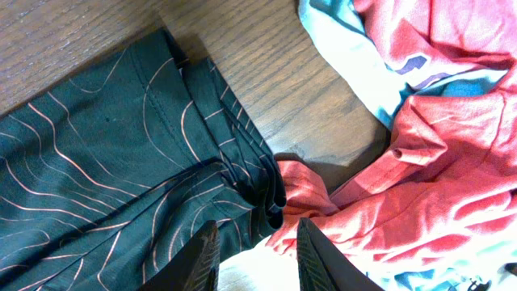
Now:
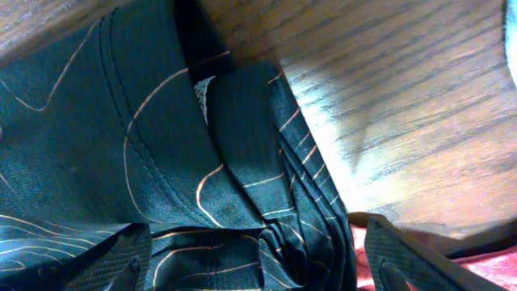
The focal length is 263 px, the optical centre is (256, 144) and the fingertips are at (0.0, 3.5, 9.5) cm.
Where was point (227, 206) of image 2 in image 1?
[198, 134]
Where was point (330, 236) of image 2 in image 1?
[265, 168]
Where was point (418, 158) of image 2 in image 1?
[301, 110]
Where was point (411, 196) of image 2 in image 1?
[306, 136]
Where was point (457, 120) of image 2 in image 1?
[311, 84]
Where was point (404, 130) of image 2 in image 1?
[287, 93]
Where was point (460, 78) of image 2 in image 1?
[302, 61]
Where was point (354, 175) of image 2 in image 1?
[269, 125]
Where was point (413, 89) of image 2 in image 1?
[282, 70]
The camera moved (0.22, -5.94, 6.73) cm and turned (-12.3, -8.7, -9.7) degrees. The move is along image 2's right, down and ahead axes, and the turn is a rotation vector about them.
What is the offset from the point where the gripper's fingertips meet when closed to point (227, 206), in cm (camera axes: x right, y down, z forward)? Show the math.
Same point in image 1: (198, 134)
Lens distortion: small
Without the rotation = (198, 134) rotated by (12.3, 8.7, 9.7) degrees = (245, 71)
Parallax in y = 71 − 206 = -135 px
Pixels from centre = 71 − 144 = -73 px
Depth = (focal length × move down − pixels from centre × move ahead) / parallax = (263 × (-5.94) − (-73) × 6.73) / (-135) = (-1562.22 − (-491.29)) / (-135) = -1070.93 / (-135) = 7.9 cm
Right of the camera = (x − centre x) × depth / focal length = (227 − 256) × 7.9 / 263 = -0.9 cm
Down from the camera = (y − centre y) × depth / focal length = (206 − 144) × 7.9 / 263 = 1.9 cm
From the fingertips = (right, down, depth) − fingertips = (-0.9, 1.9, 7.9) − (0.0, 3.5, 9.5) = (-0.9, -1.6, -1.6) cm
Between the fingers? no
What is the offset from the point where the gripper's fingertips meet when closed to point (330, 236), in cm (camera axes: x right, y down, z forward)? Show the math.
Same point in image 1: (265, 168)
Lens distortion: small
Without the rotation = (265, 168) rotated by (12.3, 8.7, 9.7) degrees = (306, 116)
Parallax in y = 116 − 236 = -120 px
Pixels from centre = 116 − 144 = -28 px
Depth = (focal length × move down − pixels from centre × move ahead) / parallax = (263 × (-5.94) − (-28) × 6.73) / (-120) = (-1562.22 − (-188.44)) / (-120) = -1373.78 / (-120) = 11.4 cm
Right of the camera = (x − centre x) × depth / focal length = (330 − 256) × 11.4 / 263 = 3.2 cm
Down from the camera = (y − centre y) × depth / focal length = (236 − 144) × 11.4 / 263 = 4.0 cm
From the fingertips = (right, down, depth) − fingertips = (3.2, 4.0, 11.4) − (0.0, 3.5, 9.5) = (3.2, 0.5, 1.9) cm
Between the fingers? no
